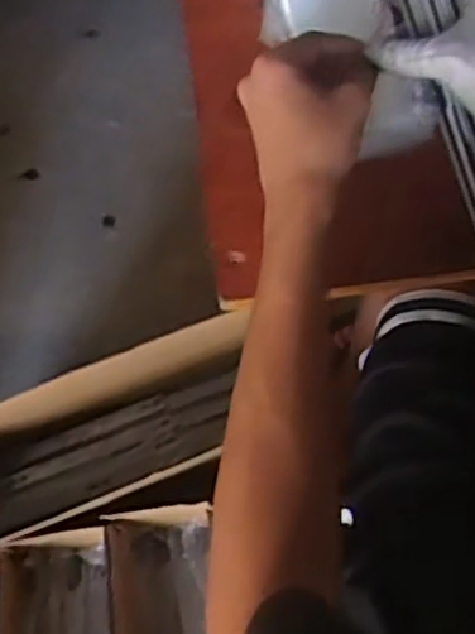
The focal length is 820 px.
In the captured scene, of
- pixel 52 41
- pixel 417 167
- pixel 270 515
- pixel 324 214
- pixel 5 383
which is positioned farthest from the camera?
pixel 52 41

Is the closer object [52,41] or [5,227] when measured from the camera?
[5,227]

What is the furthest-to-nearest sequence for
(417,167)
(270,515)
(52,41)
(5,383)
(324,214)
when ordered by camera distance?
1. (52,41)
2. (5,383)
3. (417,167)
4. (324,214)
5. (270,515)

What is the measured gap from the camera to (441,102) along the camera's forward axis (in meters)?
0.491

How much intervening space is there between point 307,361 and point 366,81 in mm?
185

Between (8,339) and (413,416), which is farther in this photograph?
(8,339)

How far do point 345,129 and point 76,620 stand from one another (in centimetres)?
45.7

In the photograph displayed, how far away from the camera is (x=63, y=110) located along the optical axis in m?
1.486

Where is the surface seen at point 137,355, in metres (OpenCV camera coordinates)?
(-0.085, 0.032, 0.701)

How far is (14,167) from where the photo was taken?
1.500 m

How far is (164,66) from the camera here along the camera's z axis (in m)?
1.436

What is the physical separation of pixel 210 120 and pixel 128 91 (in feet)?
3.042

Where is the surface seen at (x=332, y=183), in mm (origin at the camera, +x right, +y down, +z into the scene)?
(53, -74, 452)

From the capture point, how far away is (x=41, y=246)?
136.2 centimetres

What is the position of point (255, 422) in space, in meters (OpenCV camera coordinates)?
(0.009, 0.052, 0.406)

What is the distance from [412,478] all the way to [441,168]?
22.0 centimetres

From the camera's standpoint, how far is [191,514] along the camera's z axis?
25.38 inches

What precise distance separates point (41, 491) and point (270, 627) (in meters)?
0.431

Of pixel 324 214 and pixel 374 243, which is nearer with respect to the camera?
pixel 324 214

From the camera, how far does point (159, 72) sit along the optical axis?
1.437m

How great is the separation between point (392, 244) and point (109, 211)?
84.6 centimetres

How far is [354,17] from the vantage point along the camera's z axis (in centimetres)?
56.9

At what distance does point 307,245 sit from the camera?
1.448 feet
